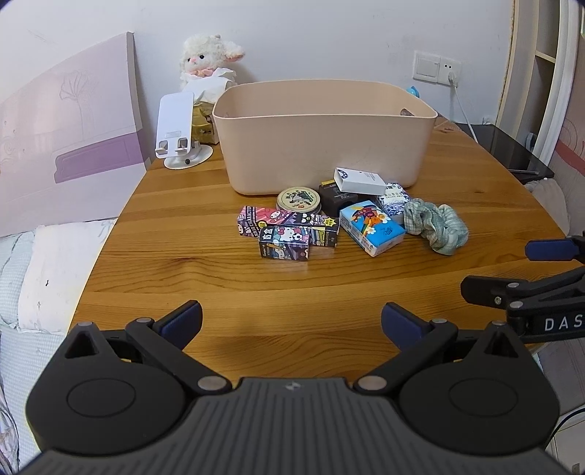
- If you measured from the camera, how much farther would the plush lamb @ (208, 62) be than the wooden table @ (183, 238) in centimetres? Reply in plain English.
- The plush lamb @ (208, 62) is 19.5cm farther back.
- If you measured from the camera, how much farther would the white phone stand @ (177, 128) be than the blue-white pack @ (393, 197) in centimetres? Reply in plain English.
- The white phone stand @ (177, 128) is 7.6cm farther back.
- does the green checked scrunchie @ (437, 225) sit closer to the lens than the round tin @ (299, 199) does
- Yes
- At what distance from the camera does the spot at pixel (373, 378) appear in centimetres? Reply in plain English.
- The camera is 6.3cm from the spot at pixel (373, 378).
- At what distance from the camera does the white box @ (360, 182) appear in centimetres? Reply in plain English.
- That's 31.1cm.
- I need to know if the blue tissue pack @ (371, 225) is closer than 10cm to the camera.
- No
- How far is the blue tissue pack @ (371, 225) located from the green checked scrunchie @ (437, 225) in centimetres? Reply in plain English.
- Approximately 7.3cm.
